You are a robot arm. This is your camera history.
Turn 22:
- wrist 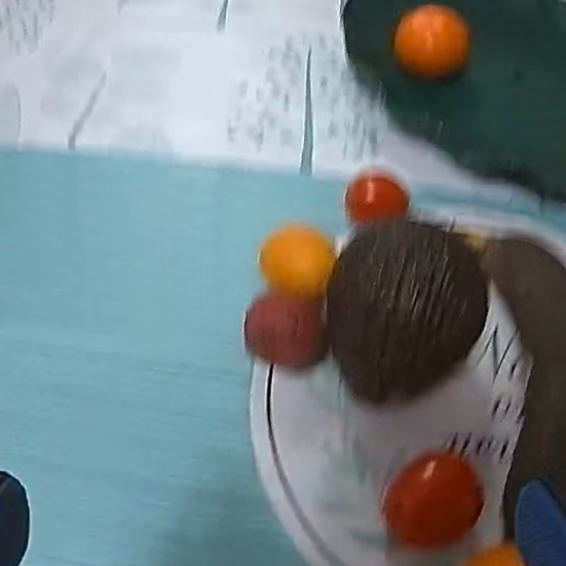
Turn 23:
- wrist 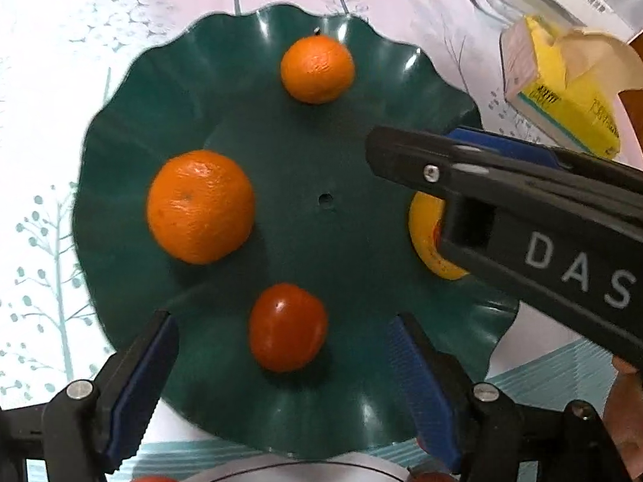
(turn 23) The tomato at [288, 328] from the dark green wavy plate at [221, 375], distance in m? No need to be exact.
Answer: 0.04 meters
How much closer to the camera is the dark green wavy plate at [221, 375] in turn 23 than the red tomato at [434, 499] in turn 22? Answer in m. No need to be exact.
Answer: 0.05 meters
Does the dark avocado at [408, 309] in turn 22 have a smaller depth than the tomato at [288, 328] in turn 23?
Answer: nope
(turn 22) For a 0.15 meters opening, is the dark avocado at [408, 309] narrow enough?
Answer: yep
